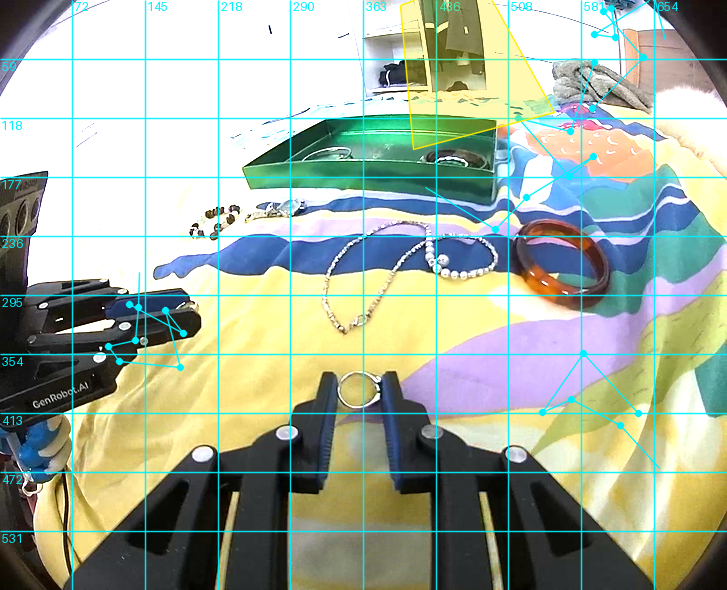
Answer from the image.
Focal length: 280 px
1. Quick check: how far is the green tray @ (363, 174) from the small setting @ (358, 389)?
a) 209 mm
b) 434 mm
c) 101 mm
a
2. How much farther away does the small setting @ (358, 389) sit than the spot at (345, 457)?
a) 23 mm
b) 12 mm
a
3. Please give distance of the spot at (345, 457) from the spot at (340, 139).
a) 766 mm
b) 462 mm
b
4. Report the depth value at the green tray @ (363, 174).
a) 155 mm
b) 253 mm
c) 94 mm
b
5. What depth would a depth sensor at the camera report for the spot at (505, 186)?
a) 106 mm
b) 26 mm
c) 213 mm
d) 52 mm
c
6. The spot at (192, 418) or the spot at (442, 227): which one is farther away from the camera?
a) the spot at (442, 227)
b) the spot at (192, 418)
a
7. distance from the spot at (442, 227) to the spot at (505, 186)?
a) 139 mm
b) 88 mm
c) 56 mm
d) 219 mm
b
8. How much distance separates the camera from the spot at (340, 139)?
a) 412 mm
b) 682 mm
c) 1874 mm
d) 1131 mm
a
